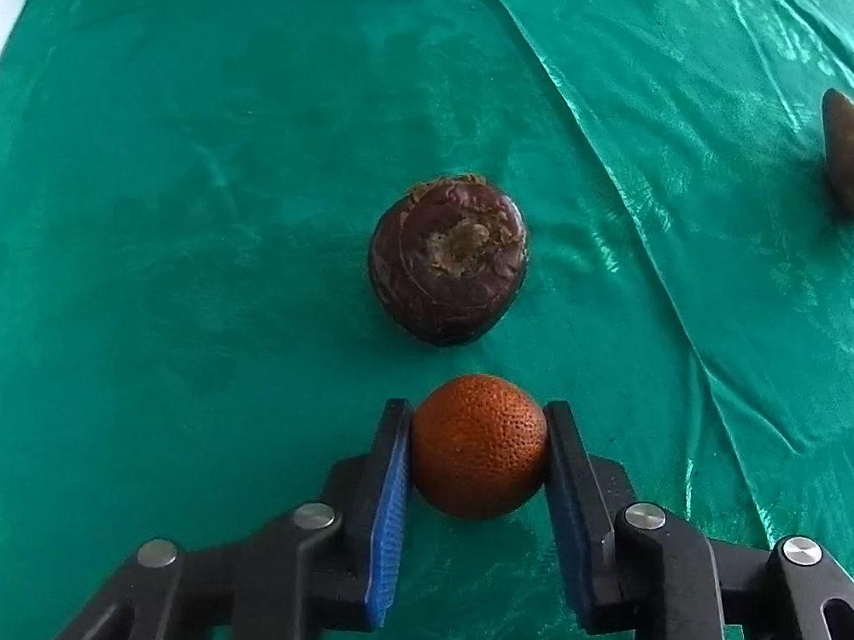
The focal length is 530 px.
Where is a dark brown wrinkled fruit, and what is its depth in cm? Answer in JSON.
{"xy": [449, 249], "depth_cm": 13.2}
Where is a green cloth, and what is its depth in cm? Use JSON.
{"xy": [165, 341], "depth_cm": 13.3}
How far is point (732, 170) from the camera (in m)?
0.19
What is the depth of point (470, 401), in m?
0.11
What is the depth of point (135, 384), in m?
0.12
